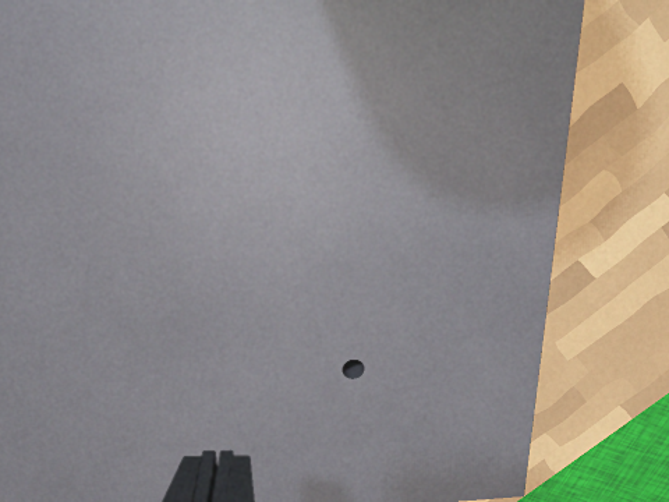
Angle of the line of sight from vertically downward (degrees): 21°
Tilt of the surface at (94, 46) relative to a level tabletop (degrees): 0°
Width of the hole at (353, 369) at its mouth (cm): 0.6 centimetres
